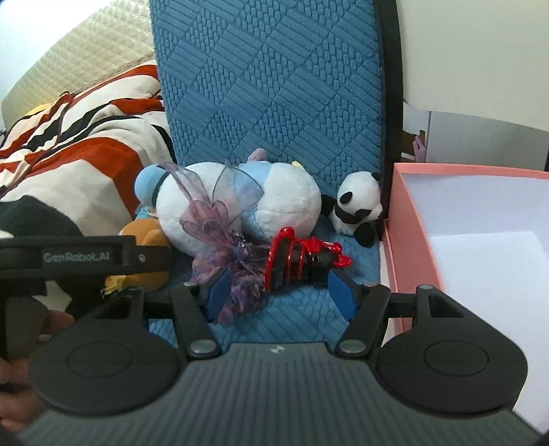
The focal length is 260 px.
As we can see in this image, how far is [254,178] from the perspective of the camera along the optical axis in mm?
293

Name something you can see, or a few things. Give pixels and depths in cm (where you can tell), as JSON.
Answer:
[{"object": "red-and-black clip", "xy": [302, 261], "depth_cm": 26.7}, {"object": "black-and-white panda", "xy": [357, 206], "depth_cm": 29.3}, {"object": "salmon-pink box", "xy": [408, 233]}]

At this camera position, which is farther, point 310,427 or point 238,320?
point 238,320

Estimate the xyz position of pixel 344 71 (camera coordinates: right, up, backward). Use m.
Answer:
(0.076, 0.170, -0.258)

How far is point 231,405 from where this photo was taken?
39mm

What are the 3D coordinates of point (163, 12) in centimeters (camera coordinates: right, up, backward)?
(-18.2, 32.1, -27.2)

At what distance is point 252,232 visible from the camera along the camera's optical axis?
29.6cm

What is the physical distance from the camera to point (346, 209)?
0.992ft

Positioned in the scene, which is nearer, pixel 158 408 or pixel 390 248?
pixel 158 408

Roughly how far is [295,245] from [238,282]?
7.4 cm

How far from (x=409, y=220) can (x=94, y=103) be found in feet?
2.593

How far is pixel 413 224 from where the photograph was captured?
223mm

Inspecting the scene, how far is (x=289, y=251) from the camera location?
269 millimetres

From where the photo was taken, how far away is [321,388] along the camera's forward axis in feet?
0.145

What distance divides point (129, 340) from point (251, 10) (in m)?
0.355

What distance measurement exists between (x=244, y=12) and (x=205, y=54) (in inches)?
3.34

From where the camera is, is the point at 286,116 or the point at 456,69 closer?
the point at 456,69

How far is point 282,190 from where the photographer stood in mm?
286
